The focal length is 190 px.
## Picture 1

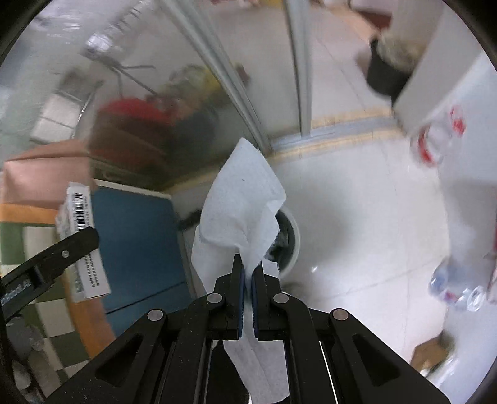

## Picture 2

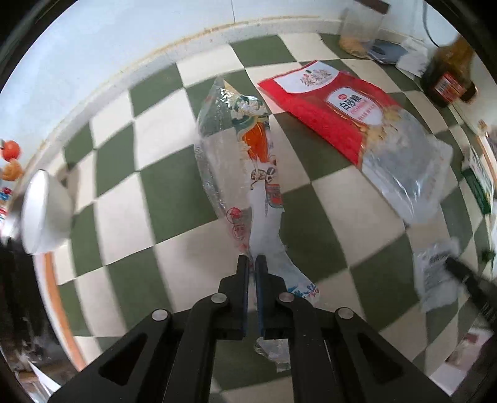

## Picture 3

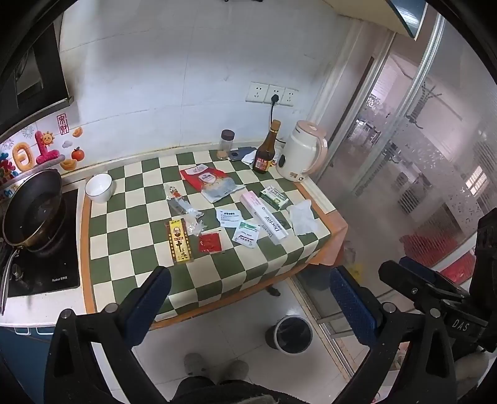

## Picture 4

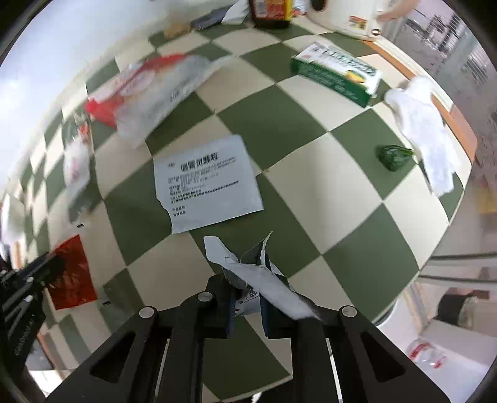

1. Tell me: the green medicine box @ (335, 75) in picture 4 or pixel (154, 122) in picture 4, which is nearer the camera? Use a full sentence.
Of the green medicine box @ (335, 75) in picture 4 and pixel (154, 122) in picture 4, the one in front from the camera's view is the green medicine box @ (335, 75) in picture 4.
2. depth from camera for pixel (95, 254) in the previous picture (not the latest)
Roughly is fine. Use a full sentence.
The camera is separated from pixel (95, 254) in the previous picture (not the latest) by 16 in.
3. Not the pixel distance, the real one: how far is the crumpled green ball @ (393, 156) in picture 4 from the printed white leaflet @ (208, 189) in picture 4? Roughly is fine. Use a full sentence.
The distance from the crumpled green ball @ (393, 156) in picture 4 to the printed white leaflet @ (208, 189) in picture 4 is 7 in.
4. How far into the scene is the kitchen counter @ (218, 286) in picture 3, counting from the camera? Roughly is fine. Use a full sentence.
The estimated depth of the kitchen counter @ (218, 286) in picture 3 from the camera is 20 in.
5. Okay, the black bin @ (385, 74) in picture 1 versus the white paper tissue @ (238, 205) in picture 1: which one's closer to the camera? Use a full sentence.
In the comparison between the black bin @ (385, 74) in picture 1 and the white paper tissue @ (238, 205) in picture 1, the closer to the camera is the white paper tissue.
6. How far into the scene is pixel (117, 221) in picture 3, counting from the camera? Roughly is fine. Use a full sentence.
The camera is separated from pixel (117, 221) in picture 3 by 19 in.
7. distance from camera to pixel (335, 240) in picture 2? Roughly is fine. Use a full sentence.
The estimated depth of pixel (335, 240) in picture 2 from the camera is 6 in.
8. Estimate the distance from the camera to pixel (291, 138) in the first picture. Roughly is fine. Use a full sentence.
The picture puts pixel (291, 138) in the first picture at a depth of 29 in.
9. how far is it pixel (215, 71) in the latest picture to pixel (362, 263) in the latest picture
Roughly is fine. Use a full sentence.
distance from pixel (215, 71) in the latest picture to pixel (362, 263) in the latest picture is roughly 10 in
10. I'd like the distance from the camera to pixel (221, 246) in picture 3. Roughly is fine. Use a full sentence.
The estimated depth of pixel (221, 246) in picture 3 from the camera is 22 in.
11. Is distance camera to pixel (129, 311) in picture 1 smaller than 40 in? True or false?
True.
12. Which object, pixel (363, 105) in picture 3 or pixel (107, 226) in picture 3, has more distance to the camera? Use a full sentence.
From the camera's viewpoint, the farther of pixel (363, 105) in picture 3 and pixel (107, 226) in picture 3 is pixel (363, 105) in picture 3.
